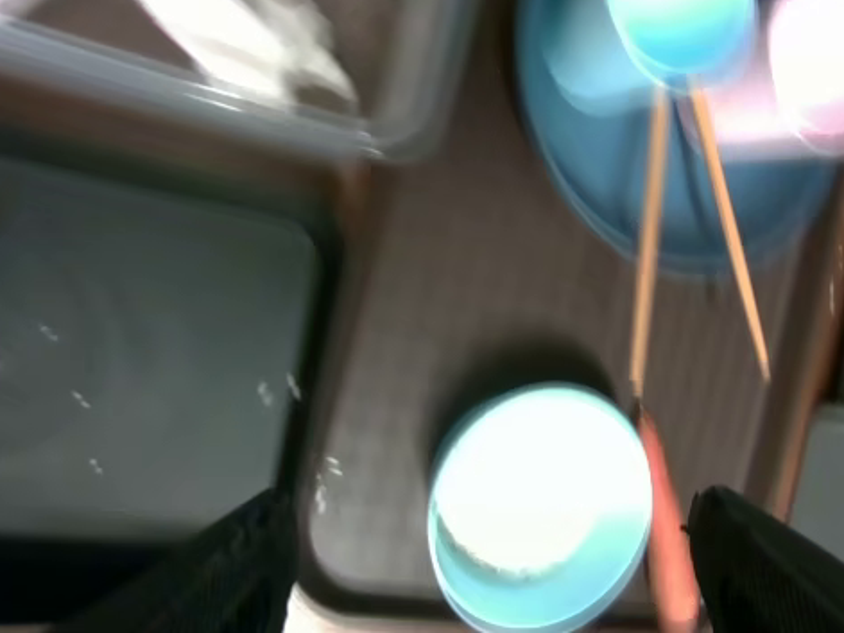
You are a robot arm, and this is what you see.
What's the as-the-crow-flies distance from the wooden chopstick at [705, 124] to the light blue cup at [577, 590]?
25.6 cm.
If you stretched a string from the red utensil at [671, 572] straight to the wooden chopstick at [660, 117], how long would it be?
26.3 cm.
